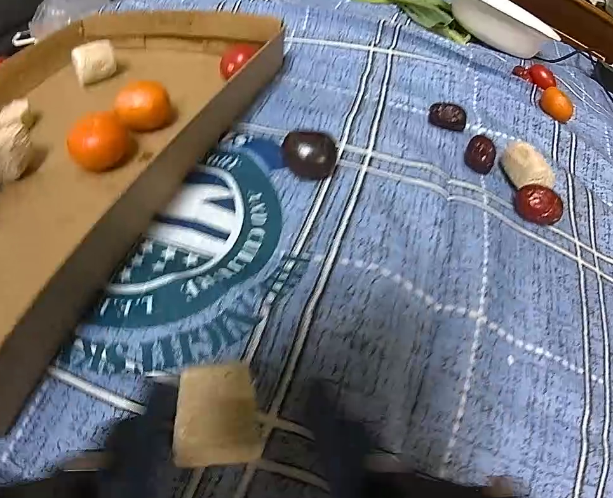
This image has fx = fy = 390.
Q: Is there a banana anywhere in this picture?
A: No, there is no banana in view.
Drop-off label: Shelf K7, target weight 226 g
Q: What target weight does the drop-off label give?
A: The label gives a target weight of 226 g.
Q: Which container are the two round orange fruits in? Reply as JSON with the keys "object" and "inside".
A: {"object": "two round orange fruits", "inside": "shallow cardboard box"}
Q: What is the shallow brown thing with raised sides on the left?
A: A cardboard box or tray
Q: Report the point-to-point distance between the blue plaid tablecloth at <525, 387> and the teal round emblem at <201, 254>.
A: Approximately 0.150 meters.
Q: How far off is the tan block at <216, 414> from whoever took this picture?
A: Approximately 0.098 meters.
